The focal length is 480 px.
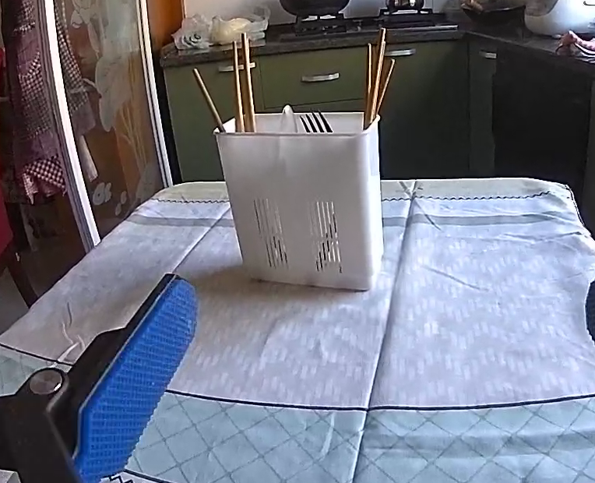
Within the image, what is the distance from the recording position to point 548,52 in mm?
1162

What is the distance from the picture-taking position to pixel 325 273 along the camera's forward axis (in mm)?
462

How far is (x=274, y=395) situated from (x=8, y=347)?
11.36 inches

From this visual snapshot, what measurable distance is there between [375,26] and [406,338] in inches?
70.65

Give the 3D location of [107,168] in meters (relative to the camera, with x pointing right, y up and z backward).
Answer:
(-0.564, 0.189, -1.328)

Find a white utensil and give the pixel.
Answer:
[313,122]

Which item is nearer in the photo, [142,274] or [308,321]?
[308,321]

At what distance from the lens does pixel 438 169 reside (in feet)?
6.828

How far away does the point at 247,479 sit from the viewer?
29.0 cm

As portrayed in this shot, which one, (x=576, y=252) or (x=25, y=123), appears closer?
(x=576, y=252)

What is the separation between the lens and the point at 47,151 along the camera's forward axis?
4.263ft

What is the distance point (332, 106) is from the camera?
192.5 centimetres

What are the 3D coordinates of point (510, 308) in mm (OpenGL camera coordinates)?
(186, -65, -398)

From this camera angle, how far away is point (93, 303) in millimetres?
489

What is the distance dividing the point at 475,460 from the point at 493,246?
0.275 m

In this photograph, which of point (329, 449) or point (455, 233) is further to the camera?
point (455, 233)

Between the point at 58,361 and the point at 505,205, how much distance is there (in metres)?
0.538

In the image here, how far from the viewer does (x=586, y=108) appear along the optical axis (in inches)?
40.96
